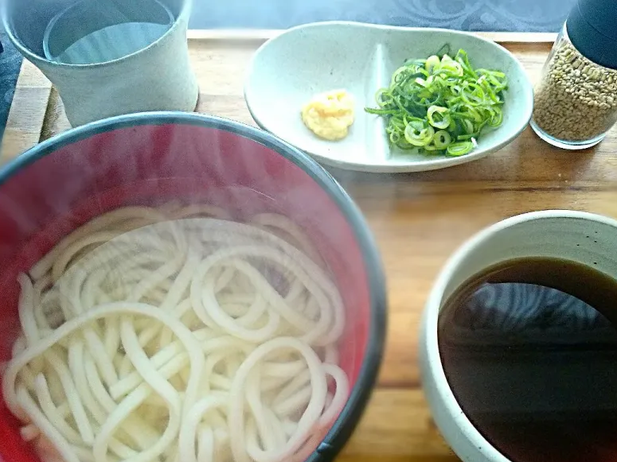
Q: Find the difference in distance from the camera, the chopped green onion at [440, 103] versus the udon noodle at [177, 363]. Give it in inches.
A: Approx. 4.2 inches.
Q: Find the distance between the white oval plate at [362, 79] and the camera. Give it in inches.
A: Approx. 20.3 inches.
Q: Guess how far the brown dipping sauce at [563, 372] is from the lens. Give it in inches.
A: Approx. 15.4 inches.
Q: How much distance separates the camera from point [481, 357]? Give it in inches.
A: Approx. 15.2 inches.
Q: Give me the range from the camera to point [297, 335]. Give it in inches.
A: Approx. 15.2 inches.
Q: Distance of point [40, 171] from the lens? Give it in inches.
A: Approx. 14.4 inches.
